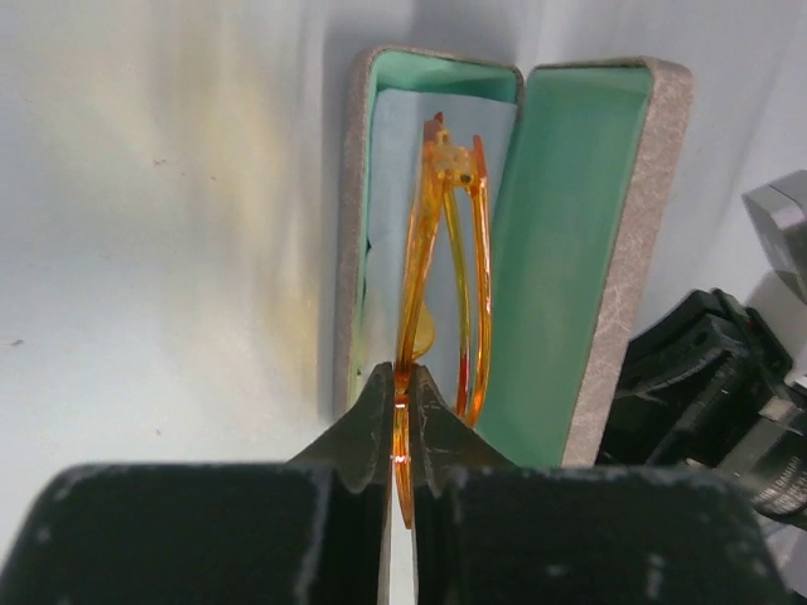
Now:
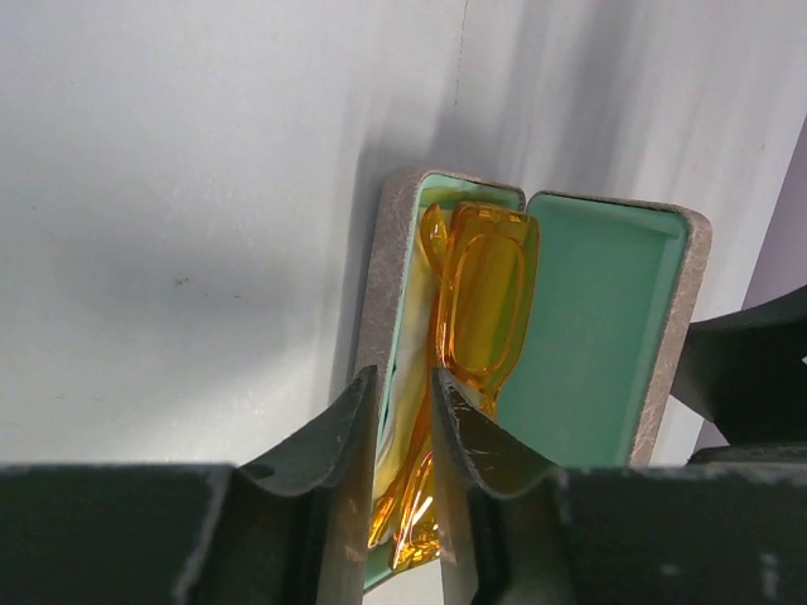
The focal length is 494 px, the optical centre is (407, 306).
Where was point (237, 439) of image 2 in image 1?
[232, 302]
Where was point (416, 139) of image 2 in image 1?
[385, 20]
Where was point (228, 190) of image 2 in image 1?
[189, 82]
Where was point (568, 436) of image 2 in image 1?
[551, 322]
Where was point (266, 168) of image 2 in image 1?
[223, 59]
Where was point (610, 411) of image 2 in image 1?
[583, 294]
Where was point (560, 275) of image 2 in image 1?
[550, 155]
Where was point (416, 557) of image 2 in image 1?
hidden
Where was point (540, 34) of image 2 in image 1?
out of view
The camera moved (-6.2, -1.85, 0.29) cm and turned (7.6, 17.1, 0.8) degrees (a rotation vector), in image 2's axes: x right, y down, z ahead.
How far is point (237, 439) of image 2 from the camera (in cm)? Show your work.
Match in image 1: (232, 302)
Lens distortion: small
Corrected for the turn = (232, 302) rotated by (-7.6, -17.1, -0.8) degrees = (38, 378)
Disparity in x = 38 - 237 = -199 px
Pixels from centre = 38 - 407 = -369 px
Depth = (focal length * move right - pixels from centre * move ahead) / disparity = (494 * (-6.2) - (-369) * 0.29) / (-199) = (-3062.8 - (-107.01)) / (-199) = -2955.79 / (-199) = 14.9 cm
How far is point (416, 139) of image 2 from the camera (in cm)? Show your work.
Match in image 1: (385, 20)
Lens distortion: small
Corrected for the turn = (385, 20) rotated by (-7.6, -17.1, -0.8) degrees = (234, 90)
Disparity in x = 234 - 416 = -182 px
Pixels from centre = 234 - 407 = -173 px
Depth = (focal length * move right - pixels from centre * move ahead) / disparity = (494 * (-6.2) - (-173) * 0.29) / (-182) = (-3062.8 - (-50.17)) / (-182) = -3012.63 / (-182) = 16.6 cm
